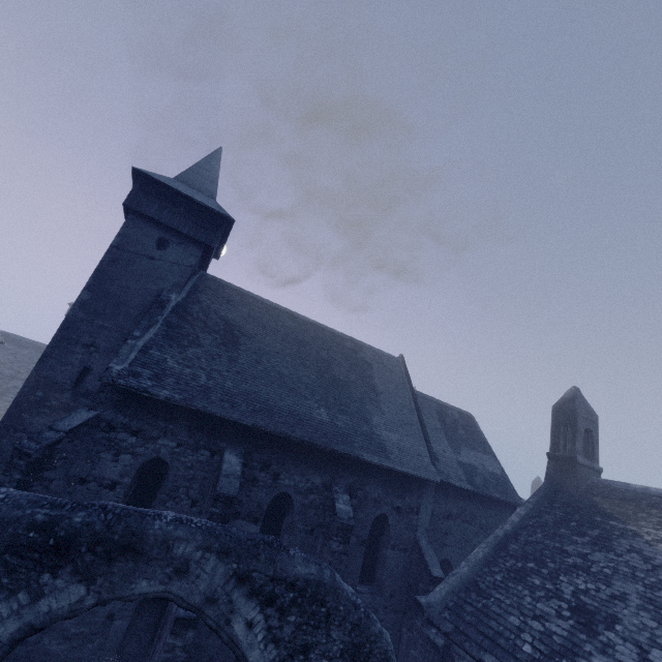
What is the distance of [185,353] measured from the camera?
12086 millimetres

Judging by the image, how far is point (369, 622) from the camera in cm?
745

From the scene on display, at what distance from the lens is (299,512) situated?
11789mm

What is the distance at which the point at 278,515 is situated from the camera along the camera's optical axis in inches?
465

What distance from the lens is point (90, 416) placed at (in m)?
9.46

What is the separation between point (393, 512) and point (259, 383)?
7558 mm

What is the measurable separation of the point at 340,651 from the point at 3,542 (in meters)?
6.80

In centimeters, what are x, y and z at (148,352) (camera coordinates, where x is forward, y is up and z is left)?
(1128, -72, 622)

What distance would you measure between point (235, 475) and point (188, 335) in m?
5.53

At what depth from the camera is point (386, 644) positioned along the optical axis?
746 centimetres

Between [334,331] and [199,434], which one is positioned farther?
[334,331]

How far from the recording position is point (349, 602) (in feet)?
24.3

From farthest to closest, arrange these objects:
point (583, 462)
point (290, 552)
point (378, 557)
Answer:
point (583, 462) > point (378, 557) > point (290, 552)

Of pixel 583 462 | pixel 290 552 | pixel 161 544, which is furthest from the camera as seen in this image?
pixel 583 462

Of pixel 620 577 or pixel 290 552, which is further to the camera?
pixel 620 577

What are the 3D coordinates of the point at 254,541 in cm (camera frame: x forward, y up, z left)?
(714, -454, 164)

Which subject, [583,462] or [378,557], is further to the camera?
[583,462]

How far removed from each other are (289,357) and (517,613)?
38.6 feet

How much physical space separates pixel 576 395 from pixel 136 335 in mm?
19226

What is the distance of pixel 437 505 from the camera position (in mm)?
14836

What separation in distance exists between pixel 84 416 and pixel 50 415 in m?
2.99

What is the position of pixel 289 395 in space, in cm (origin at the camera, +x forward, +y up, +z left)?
(1332, -260, 169)

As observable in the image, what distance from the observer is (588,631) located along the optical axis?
9000 mm
